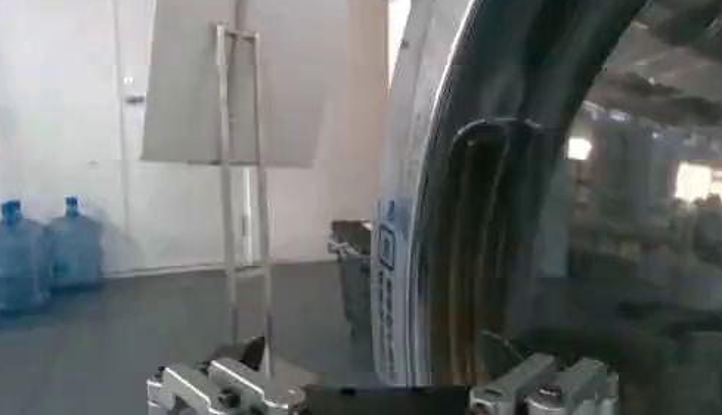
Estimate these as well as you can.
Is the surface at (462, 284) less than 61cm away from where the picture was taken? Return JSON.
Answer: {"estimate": true}
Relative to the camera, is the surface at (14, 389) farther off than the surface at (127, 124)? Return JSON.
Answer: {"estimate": false}
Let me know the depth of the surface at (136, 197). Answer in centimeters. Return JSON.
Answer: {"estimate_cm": 272}
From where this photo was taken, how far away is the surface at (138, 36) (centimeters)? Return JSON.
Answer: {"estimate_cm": 263}
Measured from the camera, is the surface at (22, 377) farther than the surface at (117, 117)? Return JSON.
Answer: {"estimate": false}
